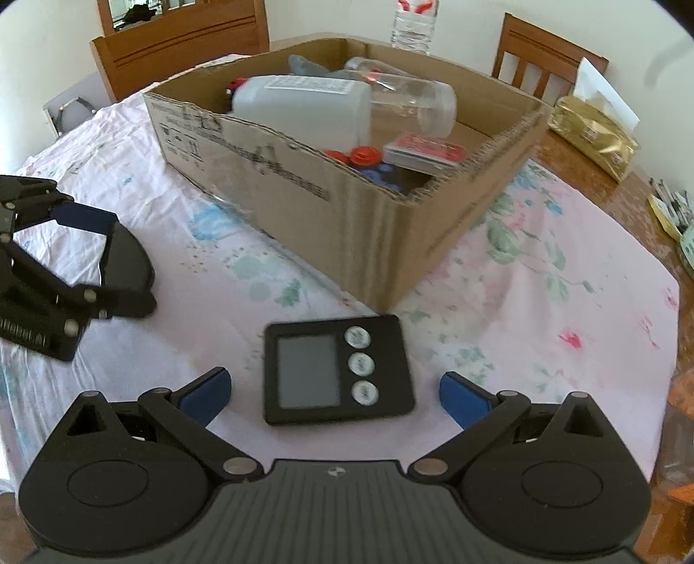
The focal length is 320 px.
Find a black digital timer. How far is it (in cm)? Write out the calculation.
Position in the image: (336, 368)
Edges: (264, 375), (407, 364)
Span in pixels = √((407 − 264)² + (375 − 364)²) = 143 px
True span ≈ 6.7 cm
Depth = focal length × true span ÷ span in pixels = 320 × 6.7 ÷ 143 = 15.0 cm
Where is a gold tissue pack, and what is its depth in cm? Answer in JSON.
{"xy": [581, 124], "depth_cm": 28.4}
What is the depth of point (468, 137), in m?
0.265
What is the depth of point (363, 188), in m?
0.109
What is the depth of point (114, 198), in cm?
22.8
